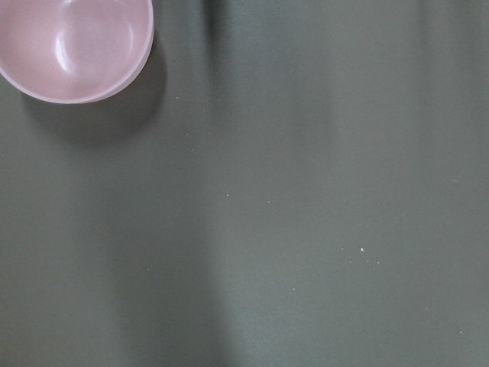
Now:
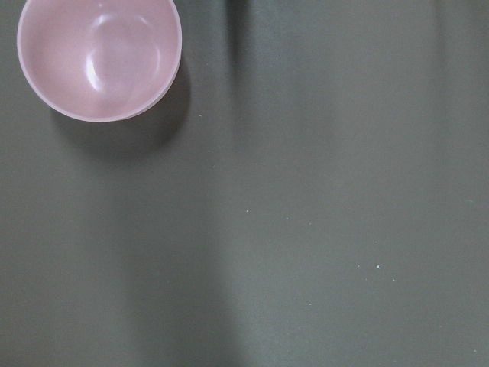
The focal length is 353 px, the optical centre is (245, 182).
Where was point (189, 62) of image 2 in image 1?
[164, 42]
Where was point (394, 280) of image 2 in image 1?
[378, 262]
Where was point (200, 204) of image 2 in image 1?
[179, 189]
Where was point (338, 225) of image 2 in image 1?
[321, 208]
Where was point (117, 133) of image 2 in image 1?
[91, 117]
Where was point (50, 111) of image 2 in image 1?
[21, 96]
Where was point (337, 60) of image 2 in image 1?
[317, 38]
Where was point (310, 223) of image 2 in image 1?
[292, 206]
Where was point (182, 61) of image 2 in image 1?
[157, 41]
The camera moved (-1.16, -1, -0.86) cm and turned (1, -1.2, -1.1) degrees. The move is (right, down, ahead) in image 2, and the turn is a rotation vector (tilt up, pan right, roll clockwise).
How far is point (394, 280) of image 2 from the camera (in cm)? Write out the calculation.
In image 1: (378, 262)
Lens distortion: small
Without the rotation = (378, 262) rotated by (-1, 1.2, 1.1) degrees = (385, 272)
Disparity in x = 385 - 394 = -9 px, too small to triangulate
Estimated depth ≈ 34.2 cm
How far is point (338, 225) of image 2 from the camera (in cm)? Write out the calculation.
In image 1: (321, 208)
Lens distortion: small
Without the rotation = (321, 208) rotated by (-1, 1.2, 1.1) degrees = (328, 216)
Disparity in x = 328 - 338 = -10 px
Pixels from centre = 328 - 245 = 83 px
Depth = (focal length · move right - pixels from centre · move ahead) / disparity = (353 · (-1.16) - 83 · (-0.86)) / (-10) = (-409.48 - (-71.38)) / (-10) = -338.1 / (-10) = 33.8 cm
